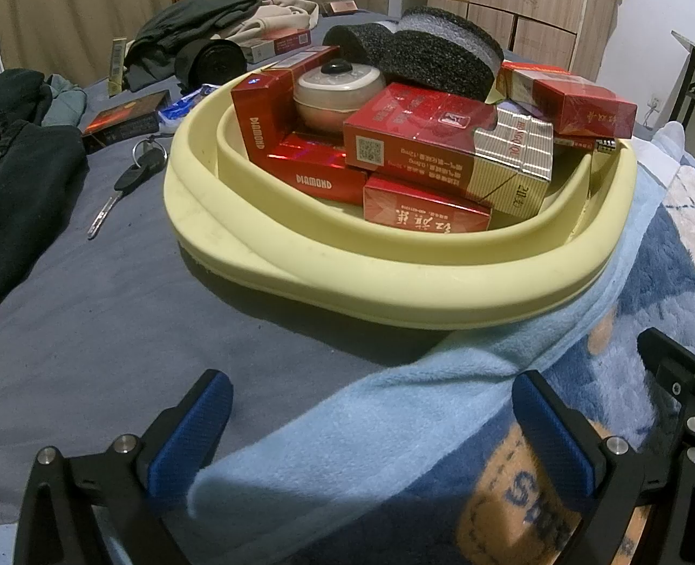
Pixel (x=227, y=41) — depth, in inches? 10.1 in
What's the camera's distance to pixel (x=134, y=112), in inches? 9.0 in
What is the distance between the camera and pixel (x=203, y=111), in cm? 16.1 cm
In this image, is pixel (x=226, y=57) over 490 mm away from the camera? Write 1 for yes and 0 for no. 0
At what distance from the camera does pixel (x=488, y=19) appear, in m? 1.281 m
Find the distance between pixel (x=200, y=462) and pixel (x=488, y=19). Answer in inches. 81.2 in
